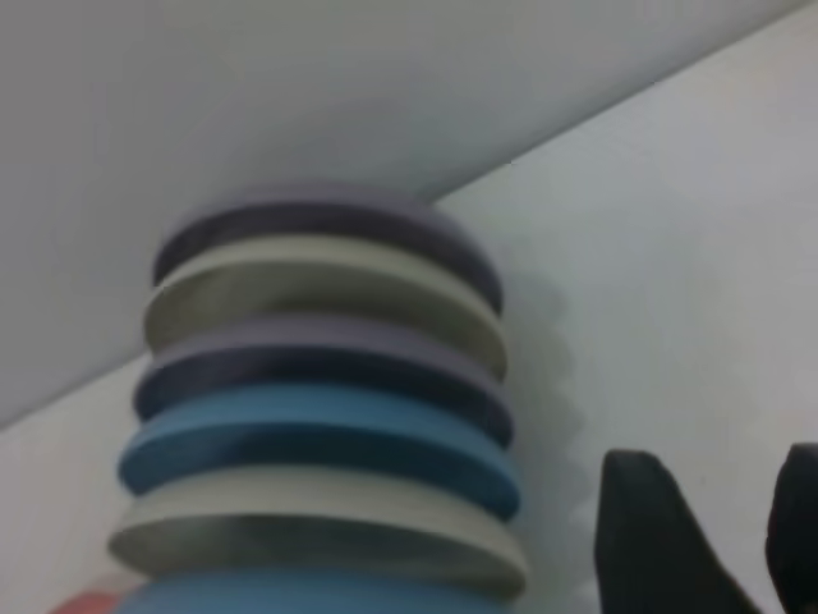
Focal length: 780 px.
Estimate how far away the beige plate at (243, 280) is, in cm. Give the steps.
Real size ≈ 16.5 cm
Edge pixels: (159, 287), (491, 311)
Size in pixels = √((491 − 159)² + (311 − 287)²) = 333 px
Distance = focal length × real size / size in pixels = 780 × 16.5 / 333 = 38.6 cm
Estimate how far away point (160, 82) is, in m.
0.43
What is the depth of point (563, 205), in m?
0.50
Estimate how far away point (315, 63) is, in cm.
44.1
